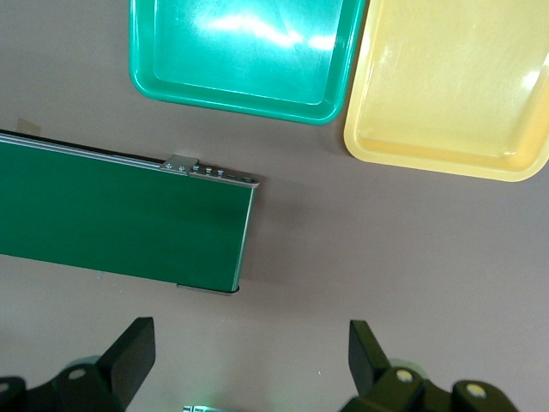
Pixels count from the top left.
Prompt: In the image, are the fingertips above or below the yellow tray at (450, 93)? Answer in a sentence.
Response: The fingertips appear below the yellow tray at (450, 93) in the image.

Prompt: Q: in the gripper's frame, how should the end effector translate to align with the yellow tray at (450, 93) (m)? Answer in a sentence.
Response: I'd say 0.230m to the right and 0.171m up.

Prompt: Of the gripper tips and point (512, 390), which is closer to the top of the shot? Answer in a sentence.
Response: The gripper tips are nearer the top of the shot than point (512, 390).

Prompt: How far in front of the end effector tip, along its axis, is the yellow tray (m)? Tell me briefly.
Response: 0.265m ahead.

